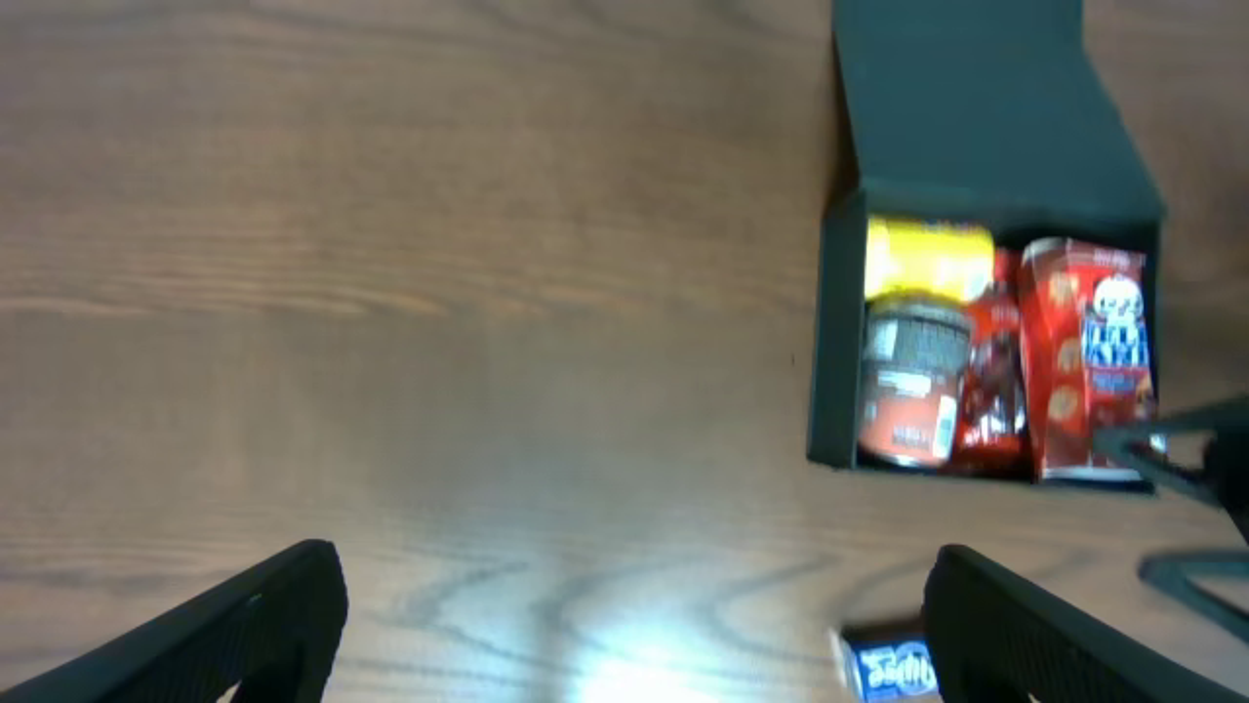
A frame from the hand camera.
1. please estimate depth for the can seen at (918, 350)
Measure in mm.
Somewhere near 405 mm.
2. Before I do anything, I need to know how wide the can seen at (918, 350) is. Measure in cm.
It's about 6.3 cm across.
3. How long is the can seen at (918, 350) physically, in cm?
Estimated 11.1 cm.
